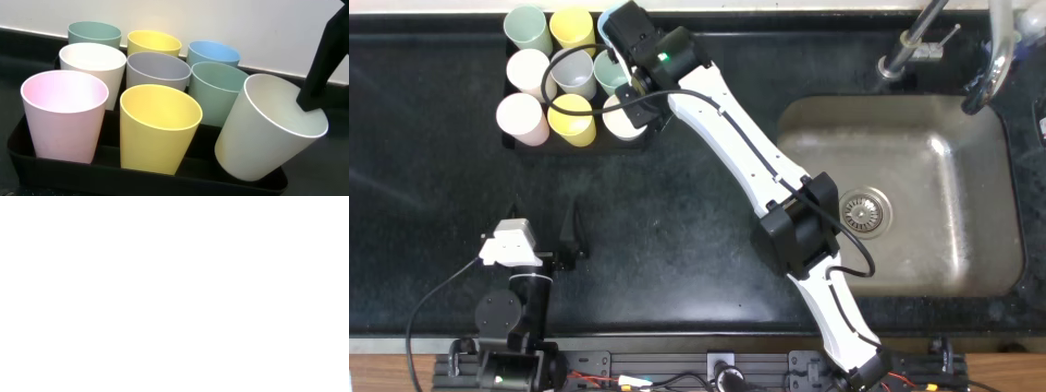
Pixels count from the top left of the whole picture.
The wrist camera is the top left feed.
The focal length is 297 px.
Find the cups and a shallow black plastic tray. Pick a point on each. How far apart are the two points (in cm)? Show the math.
Cups: pixel (160, 129), depth ≈ 24.7 cm
Shallow black plastic tray: pixel (132, 184), depth ≈ 27.6 cm
Offset in the image plane ≈ 5.7 cm
Depth offset = 27.6 - 24.7 = 2.9 cm
Straight-line distance = √(offset in the image plane² + depth offset²) = √(5.7² + 2.9²) = 6.4 cm
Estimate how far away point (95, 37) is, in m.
0.46
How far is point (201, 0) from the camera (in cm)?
48.1
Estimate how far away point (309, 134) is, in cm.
25.5
